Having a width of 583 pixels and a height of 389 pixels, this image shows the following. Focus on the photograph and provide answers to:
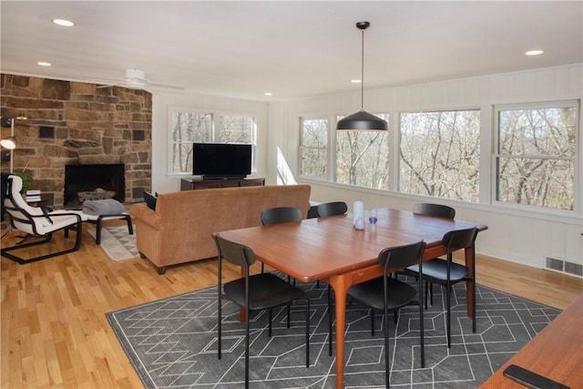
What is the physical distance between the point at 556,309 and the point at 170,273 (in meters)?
3.82

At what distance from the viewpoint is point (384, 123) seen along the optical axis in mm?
3371

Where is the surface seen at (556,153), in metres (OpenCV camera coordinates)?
(3.14, -0.49, 4.43)

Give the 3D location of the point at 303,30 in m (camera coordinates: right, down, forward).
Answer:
(0.11, -1.41, 3.20)

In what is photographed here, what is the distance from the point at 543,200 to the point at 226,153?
553 cm

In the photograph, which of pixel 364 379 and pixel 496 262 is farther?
pixel 496 262

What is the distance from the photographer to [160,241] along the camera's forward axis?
405cm

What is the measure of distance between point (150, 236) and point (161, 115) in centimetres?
377

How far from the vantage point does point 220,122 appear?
8.06 metres

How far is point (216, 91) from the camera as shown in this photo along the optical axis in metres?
7.15

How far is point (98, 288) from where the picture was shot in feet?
12.1

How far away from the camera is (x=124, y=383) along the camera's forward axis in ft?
7.38

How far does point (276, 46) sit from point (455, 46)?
1734 mm

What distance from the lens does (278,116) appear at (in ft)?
28.1

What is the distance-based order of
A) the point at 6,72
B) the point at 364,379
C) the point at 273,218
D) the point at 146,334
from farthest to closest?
1. the point at 6,72
2. the point at 273,218
3. the point at 146,334
4. the point at 364,379

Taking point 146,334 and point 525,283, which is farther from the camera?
point 525,283

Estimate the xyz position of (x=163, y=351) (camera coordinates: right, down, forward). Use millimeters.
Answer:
(-896, 1097, 2609)

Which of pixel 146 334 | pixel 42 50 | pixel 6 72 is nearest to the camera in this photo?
pixel 146 334

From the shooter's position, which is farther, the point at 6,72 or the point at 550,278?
the point at 6,72

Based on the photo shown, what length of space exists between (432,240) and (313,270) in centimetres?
117

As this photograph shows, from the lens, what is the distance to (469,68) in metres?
4.54

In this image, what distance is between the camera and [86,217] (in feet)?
17.0

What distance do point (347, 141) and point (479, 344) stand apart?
4.96 meters
